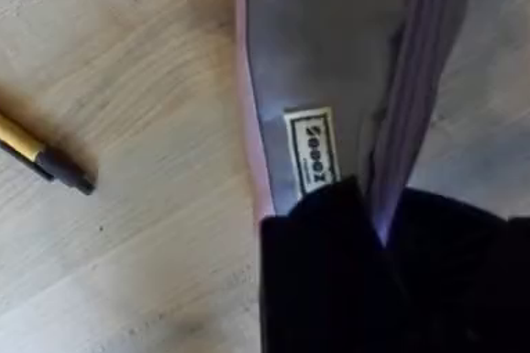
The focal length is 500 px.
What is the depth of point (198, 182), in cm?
27.1
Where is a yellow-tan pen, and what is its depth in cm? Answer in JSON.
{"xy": [39, 155], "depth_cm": 26.4}
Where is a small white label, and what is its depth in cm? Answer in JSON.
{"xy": [310, 123], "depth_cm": 21.2}
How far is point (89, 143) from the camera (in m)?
0.271
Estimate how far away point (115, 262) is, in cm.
28.2
